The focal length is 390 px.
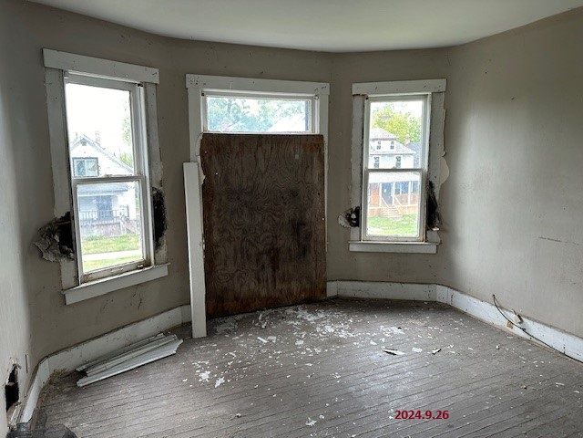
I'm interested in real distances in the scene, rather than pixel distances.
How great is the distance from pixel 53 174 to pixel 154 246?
940mm

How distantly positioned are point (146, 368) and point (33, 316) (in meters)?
0.81

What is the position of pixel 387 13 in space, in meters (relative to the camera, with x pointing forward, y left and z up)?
(2.67, -0.66, 1.41)

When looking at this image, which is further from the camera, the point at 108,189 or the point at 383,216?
the point at 383,216

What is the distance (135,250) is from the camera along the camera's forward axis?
316 centimetres

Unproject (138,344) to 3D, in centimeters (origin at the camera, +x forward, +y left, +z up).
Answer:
(305, 120, -98)

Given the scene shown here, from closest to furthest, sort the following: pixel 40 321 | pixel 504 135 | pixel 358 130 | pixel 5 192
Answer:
1. pixel 5 192
2. pixel 40 321
3. pixel 504 135
4. pixel 358 130

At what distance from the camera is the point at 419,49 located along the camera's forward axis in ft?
11.9

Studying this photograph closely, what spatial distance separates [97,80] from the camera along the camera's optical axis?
2811 millimetres

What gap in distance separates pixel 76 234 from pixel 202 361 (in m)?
1.27

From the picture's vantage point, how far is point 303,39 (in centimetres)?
327

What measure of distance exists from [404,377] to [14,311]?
2.39 metres

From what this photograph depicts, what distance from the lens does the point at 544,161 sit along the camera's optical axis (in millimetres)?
2904

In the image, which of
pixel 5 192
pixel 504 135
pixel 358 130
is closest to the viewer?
pixel 5 192

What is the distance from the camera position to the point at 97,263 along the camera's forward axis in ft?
9.52

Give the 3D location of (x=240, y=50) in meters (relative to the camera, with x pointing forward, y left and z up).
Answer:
(3.45, 0.45, 1.49)

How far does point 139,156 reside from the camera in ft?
10.2

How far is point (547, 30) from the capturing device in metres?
2.83

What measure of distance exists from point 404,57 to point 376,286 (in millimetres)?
2253

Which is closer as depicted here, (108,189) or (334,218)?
(108,189)

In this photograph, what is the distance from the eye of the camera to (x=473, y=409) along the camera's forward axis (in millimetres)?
2254

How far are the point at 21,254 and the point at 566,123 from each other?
3.70m
